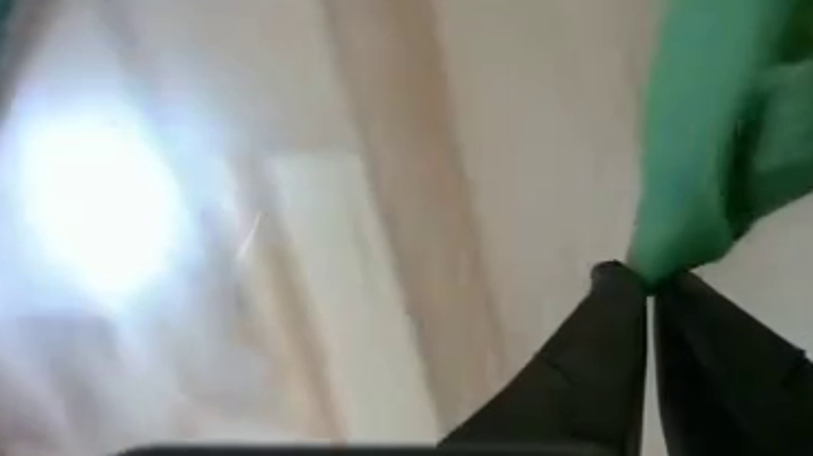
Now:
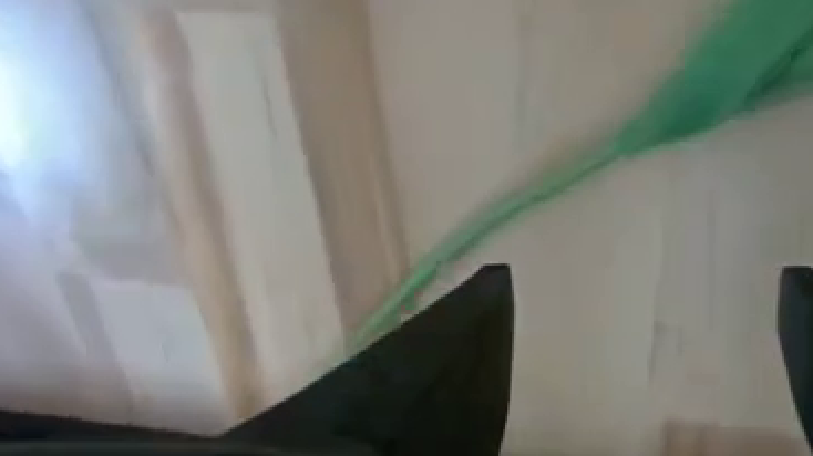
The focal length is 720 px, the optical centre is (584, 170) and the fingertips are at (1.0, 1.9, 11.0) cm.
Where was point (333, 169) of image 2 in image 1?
[433, 309]
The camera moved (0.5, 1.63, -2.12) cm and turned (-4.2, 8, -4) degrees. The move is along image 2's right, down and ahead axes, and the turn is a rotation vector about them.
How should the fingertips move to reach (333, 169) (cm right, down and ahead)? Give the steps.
Match in image 1: (433, 309)
Lens distortion: small
Corrected for the turn = (433, 309) rotated by (4.2, -8, 4) degrees = (319, 245)
Parallax in y = 245 - 169 = 76 px
Pixels from centre = 245 - 170 = 75 px
Depth = (focal length * move down - pixels from centre * move ahead) / parallax = (720 * 1.63 - 75 * (-2.12)) / 76 = (1173.6 - (-159)) / 76 = 1332.6 / 76 = 17.5 cm
Right of the camera = (x - centre x) * depth / focal length = (333 - 584) * 17.5 / 720 = -6.1 cm
Down from the camera = (y - centre y) * depth / focal length = (169 - 170) * 17.5 / 720 = 0.0 cm
From the fingertips = (right, down, depth) - fingertips = (-6.1, 0.0, 17.5) - (1.0, 1.9, 11.0) = (-7.1, -1.9, 6.5) cm
Would the fingertips close on that exact spot? no
